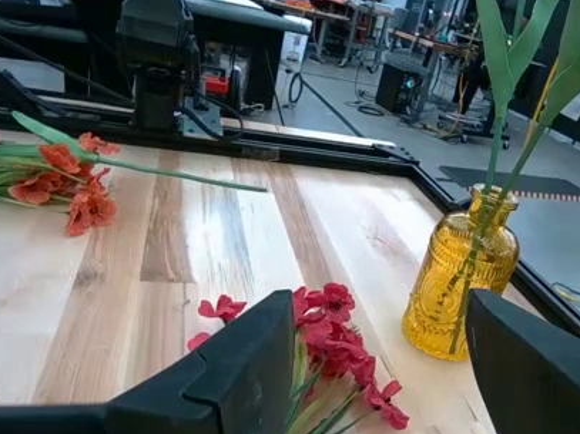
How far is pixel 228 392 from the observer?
0.212 feet

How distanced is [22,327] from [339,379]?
203 mm

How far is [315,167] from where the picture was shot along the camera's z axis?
26.41 inches

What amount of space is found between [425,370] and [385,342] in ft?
0.122

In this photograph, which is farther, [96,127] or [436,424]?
[96,127]

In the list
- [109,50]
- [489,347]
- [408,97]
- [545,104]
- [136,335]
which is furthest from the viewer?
[408,97]

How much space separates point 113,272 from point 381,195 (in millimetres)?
363

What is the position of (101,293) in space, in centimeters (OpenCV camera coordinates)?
(-13.3, 5.6, 34.6)

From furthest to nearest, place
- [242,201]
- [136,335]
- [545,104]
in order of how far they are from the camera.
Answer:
[242,201], [136,335], [545,104]

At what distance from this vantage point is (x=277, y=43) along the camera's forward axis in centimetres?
102.8

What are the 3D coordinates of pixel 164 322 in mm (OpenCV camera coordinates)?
(-85, 73, 328)

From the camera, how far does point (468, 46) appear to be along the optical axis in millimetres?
4359

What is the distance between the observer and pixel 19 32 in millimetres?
800

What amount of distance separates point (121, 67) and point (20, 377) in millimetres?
410

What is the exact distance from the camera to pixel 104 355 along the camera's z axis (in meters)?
0.294

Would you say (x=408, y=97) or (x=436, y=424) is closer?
(x=436, y=424)

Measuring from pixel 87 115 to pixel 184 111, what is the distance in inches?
4.86

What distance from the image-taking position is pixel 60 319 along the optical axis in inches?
12.45

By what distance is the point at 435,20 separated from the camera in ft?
14.709

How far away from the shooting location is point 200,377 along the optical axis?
66mm

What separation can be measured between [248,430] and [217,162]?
1.812 feet

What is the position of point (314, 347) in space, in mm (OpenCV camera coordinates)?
(15, 79, 276)

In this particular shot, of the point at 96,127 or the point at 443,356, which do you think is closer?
the point at 443,356
